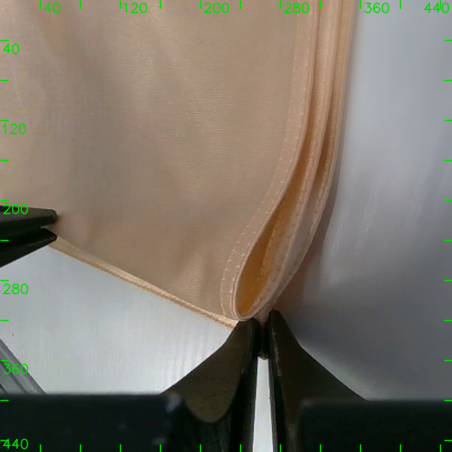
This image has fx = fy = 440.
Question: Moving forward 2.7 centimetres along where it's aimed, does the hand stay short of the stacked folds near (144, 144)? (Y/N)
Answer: Y

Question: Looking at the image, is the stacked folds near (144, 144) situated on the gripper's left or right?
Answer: Left

